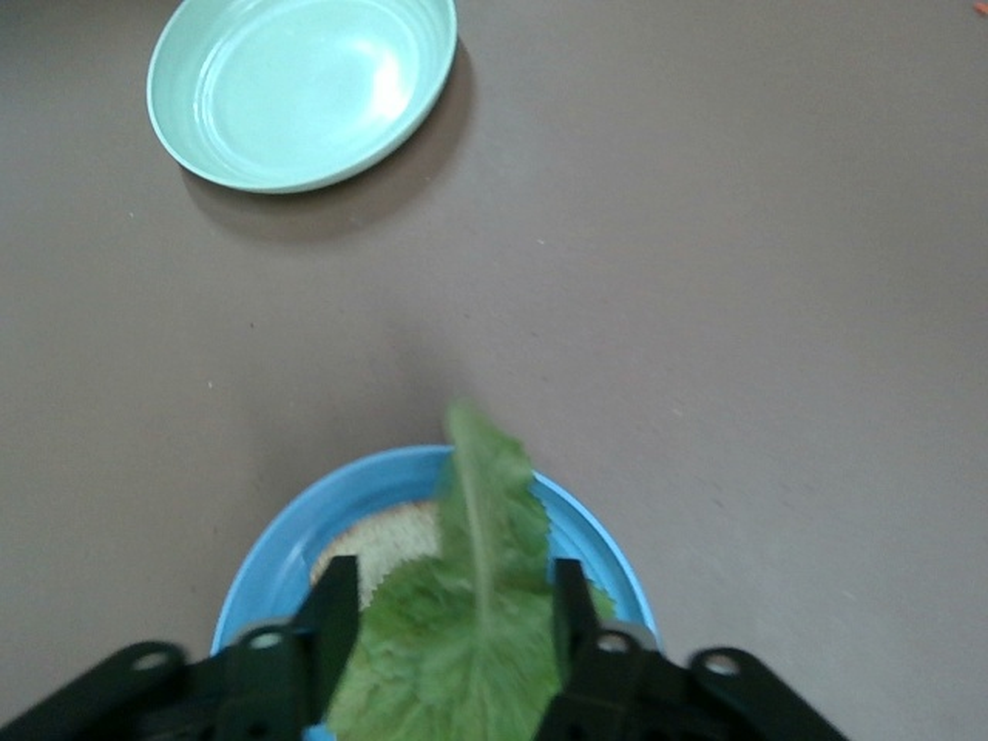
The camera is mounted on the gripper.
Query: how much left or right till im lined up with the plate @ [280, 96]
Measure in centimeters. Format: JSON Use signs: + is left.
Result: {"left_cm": 12.3}
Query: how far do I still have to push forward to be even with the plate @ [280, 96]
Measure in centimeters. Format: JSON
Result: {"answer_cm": 23.3}
